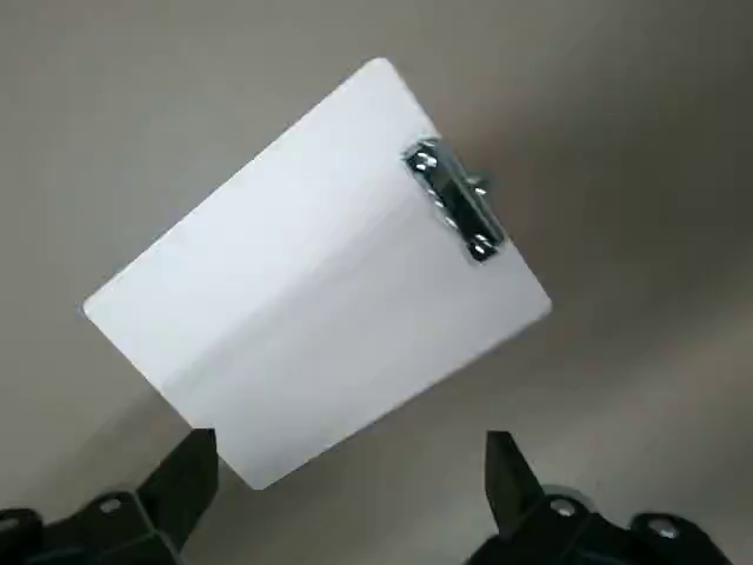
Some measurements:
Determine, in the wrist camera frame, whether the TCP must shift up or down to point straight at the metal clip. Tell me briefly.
Should be up.
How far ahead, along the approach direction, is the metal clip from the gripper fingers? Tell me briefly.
Around 18.9 centimeters forward.
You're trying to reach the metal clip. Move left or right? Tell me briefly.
For the metal clip, it's right.
